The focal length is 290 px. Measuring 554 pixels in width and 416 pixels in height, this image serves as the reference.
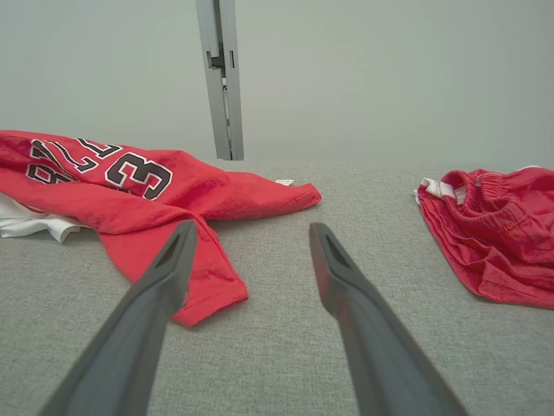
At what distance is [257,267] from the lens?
24.7 cm

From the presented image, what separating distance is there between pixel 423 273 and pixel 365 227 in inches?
2.63

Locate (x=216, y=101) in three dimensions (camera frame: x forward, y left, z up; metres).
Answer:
(0.687, 0.148, 0.262)

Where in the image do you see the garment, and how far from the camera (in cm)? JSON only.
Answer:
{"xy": [133, 197], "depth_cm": 26.7}

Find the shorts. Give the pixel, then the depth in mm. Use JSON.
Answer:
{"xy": [513, 231], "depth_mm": 233}

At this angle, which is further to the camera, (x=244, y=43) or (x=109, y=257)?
(x=244, y=43)

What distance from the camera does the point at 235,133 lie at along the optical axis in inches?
28.76

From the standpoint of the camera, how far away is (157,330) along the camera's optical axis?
0.068m

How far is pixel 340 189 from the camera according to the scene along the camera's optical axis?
361mm

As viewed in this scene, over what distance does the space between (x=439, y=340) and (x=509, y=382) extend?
4.1cm

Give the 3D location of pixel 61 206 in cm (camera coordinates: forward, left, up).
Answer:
(25.0, 20.7, 0.1)

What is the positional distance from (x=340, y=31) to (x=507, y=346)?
24.16 inches

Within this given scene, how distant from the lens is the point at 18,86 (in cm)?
65.7

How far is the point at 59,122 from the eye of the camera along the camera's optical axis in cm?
71.1

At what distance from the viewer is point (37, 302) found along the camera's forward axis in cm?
21.0

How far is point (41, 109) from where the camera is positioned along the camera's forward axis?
2.271 feet

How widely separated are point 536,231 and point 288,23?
0.574 meters

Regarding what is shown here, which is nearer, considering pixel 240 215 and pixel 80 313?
pixel 80 313

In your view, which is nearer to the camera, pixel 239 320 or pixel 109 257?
pixel 239 320
